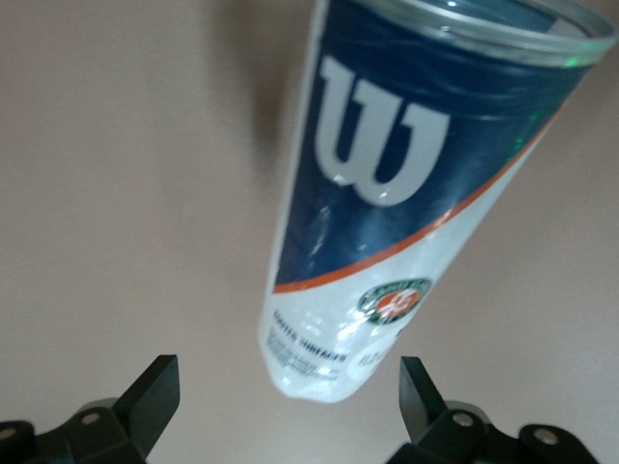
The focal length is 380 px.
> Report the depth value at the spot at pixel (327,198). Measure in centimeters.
It's roughly 11.0 cm from the lens.
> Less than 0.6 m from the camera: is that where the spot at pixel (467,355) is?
yes
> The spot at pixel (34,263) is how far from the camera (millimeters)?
The camera is 266 mm from the spot at pixel (34,263).
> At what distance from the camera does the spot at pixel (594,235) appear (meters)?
The spot at pixel (594,235) sits about 0.196 m away.
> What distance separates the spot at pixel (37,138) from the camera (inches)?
It's 7.5 in away.
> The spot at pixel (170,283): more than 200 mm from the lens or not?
yes
